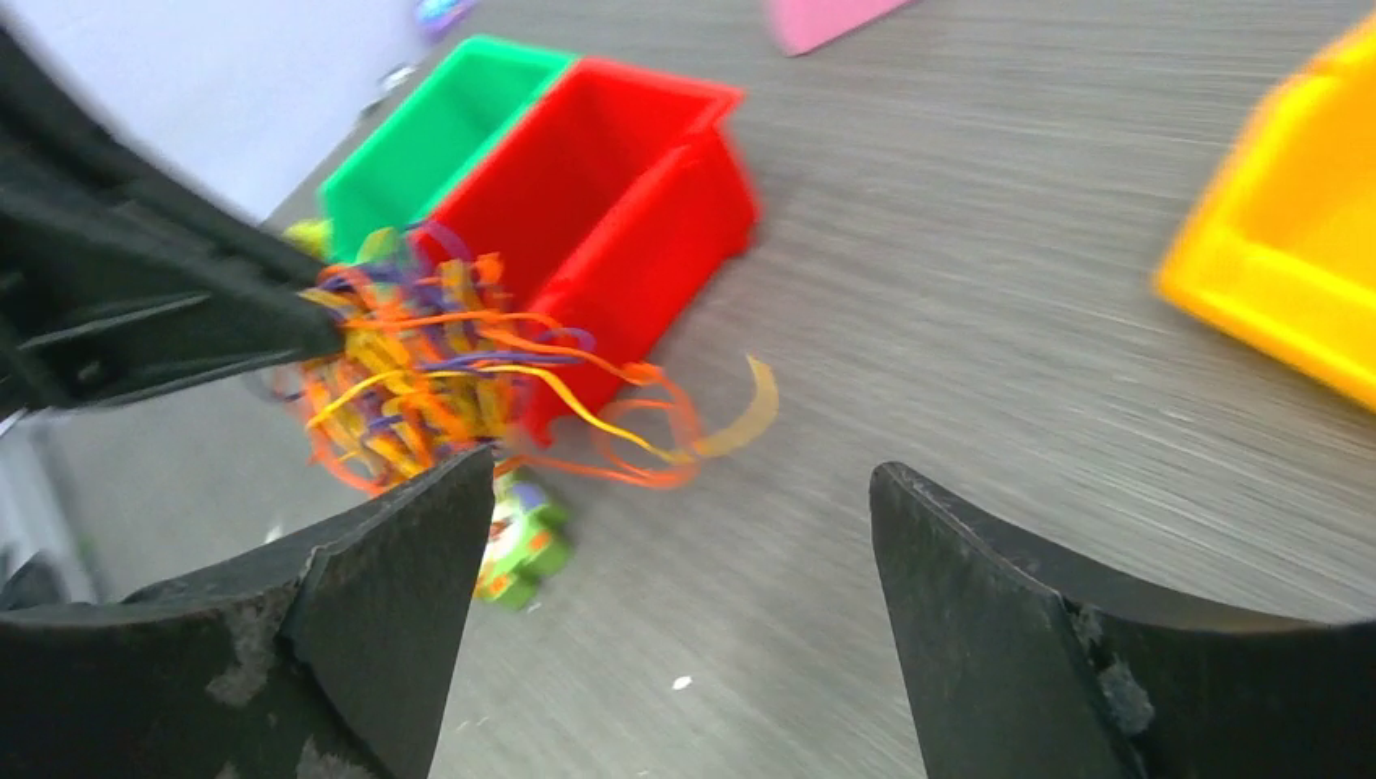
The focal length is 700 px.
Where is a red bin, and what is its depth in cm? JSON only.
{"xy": [628, 161], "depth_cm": 42.6}
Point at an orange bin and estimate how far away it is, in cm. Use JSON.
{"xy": [1268, 271], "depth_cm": 21.8}
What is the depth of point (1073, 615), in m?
0.071
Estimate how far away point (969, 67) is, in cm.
37.7
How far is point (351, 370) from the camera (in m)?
0.208
